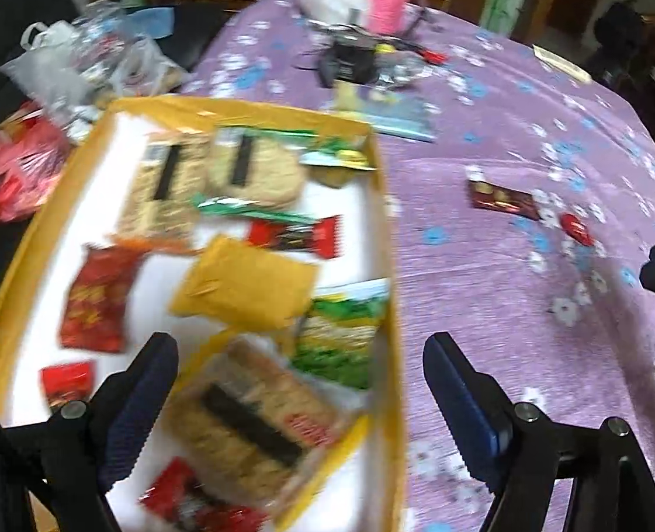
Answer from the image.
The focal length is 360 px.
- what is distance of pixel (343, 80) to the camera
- 36.9 centimeters
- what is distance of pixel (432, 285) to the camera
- 25.9 centimeters
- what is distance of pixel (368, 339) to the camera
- 18.9 centimeters
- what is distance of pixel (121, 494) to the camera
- 14.4 centimeters
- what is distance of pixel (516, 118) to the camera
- 40.9 centimeters
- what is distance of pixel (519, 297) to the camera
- 26.6 centimeters
